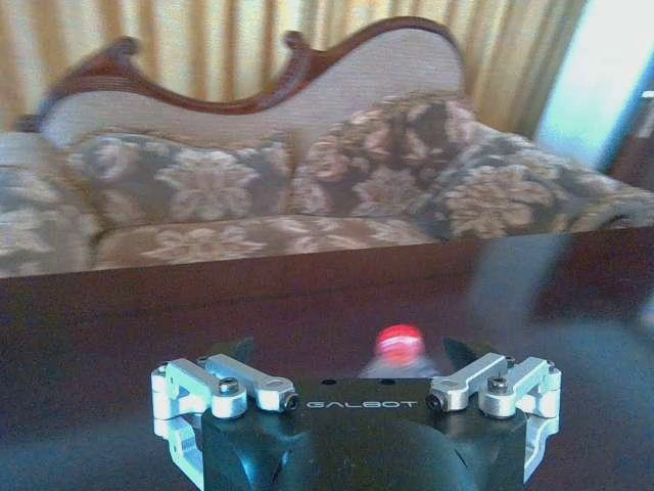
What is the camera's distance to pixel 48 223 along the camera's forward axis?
36.01 inches

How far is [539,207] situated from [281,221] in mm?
796

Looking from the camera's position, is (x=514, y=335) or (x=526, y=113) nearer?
(x=514, y=335)

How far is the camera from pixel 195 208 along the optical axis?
1.28m

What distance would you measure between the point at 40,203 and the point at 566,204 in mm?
1391

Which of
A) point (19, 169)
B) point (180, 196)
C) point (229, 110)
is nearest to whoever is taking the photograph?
point (19, 169)

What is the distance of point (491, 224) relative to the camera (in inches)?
47.14

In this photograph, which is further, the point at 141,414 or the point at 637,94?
the point at 637,94

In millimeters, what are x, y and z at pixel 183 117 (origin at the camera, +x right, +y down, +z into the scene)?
(-497, -458, 1380)

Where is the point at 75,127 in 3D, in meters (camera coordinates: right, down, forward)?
(-0.774, -0.376, 1.223)

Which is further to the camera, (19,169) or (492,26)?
(492,26)

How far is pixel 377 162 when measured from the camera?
1441 mm

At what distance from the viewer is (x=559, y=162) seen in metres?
1.31

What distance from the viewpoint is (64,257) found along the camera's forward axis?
2.948ft

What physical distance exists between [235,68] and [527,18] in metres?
1.72

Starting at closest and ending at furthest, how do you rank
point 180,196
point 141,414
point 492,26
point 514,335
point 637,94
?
point 141,414 → point 514,335 → point 180,196 → point 637,94 → point 492,26

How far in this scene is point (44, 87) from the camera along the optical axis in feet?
5.39

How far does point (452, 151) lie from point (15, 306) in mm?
1449

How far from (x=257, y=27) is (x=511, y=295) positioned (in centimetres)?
176.3

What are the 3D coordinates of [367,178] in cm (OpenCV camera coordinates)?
(14.1, -25.6, 143.8)

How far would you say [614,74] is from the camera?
6.054 feet

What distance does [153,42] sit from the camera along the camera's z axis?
1701mm

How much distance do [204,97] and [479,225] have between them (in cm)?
138.3
